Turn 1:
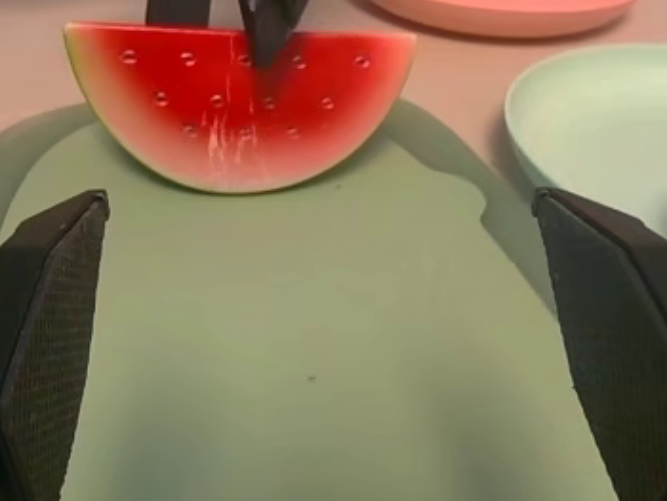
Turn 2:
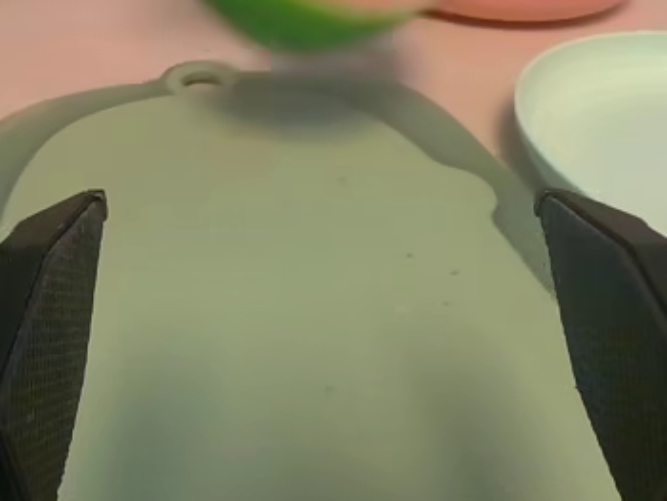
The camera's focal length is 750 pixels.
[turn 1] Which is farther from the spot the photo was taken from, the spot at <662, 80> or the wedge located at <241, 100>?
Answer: The spot at <662, 80>.
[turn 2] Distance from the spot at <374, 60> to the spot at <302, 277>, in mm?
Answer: Roughly 157 millimeters in a straight line.
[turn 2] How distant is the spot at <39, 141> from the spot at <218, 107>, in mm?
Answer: ~73 millimeters
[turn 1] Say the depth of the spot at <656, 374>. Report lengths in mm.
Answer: 95 millimeters, roughly.
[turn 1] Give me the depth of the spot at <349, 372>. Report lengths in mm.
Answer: Its depth is about 211 millimeters.
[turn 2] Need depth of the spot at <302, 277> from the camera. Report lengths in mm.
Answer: Its depth is about 234 millimeters.
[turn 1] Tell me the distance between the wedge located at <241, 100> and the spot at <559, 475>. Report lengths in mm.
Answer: Close to 157 millimeters.
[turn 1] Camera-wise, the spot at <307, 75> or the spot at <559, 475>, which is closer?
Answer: It looks like the spot at <559, 475> is nearer.
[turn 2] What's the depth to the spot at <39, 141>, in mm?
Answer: That's 270 millimeters.
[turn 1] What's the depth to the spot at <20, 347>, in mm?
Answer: Close to 85 millimeters.
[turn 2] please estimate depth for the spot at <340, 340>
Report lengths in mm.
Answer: Maybe 217 millimeters.
